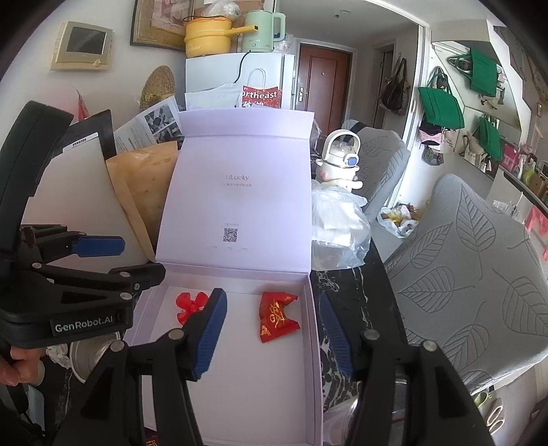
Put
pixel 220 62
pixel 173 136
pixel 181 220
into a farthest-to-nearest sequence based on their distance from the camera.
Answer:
pixel 220 62, pixel 173 136, pixel 181 220

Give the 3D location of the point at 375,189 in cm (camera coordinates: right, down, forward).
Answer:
(27.0, -12.6, 49.4)

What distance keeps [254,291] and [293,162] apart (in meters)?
0.207

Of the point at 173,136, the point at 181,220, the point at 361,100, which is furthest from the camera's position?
the point at 361,100

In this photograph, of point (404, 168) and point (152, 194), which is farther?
point (404, 168)

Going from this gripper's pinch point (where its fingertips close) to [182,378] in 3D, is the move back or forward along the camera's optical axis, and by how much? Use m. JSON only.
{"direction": "back", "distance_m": 0.073}

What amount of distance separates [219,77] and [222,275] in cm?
90.5

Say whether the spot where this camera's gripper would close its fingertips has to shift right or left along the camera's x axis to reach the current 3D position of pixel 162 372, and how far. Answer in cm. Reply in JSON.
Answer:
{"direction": "left", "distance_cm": 3.8}

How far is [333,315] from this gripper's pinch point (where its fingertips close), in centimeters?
4.6

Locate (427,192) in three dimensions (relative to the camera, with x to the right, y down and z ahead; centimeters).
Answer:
(159.9, -46.7, 170.6)

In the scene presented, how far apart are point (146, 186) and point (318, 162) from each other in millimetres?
370

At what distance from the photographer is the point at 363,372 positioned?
0.198 ft

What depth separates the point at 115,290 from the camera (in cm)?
9.5

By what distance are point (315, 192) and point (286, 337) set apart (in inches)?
8.58

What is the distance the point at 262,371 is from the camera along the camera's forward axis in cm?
22.1

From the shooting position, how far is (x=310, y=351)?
0.217 metres

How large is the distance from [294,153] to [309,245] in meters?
0.152

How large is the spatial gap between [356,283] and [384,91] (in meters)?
2.202

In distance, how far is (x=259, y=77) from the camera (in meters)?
0.736

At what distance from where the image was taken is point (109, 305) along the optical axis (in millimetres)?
75

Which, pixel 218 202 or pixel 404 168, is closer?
pixel 218 202

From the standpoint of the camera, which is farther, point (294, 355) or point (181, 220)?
point (181, 220)

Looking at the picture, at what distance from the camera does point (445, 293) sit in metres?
0.301

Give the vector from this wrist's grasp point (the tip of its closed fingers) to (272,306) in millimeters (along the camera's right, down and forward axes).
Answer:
(-2, 52, 130)

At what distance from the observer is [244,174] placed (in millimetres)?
308

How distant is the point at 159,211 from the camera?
34.1 centimetres

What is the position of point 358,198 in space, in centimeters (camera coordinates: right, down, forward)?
(15.6, -7.2, 35.7)
